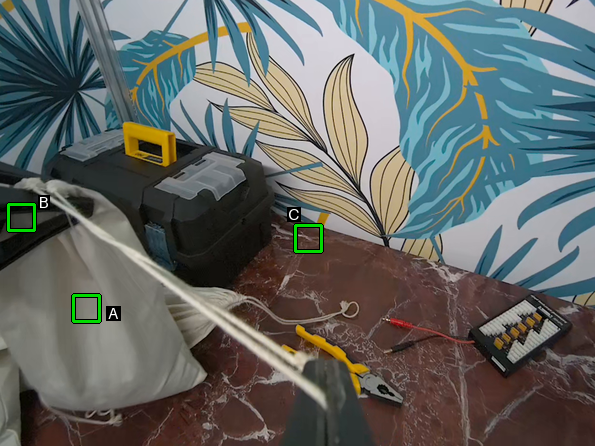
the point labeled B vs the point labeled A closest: point labeled B
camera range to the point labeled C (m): 0.69
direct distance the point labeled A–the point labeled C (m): 0.44
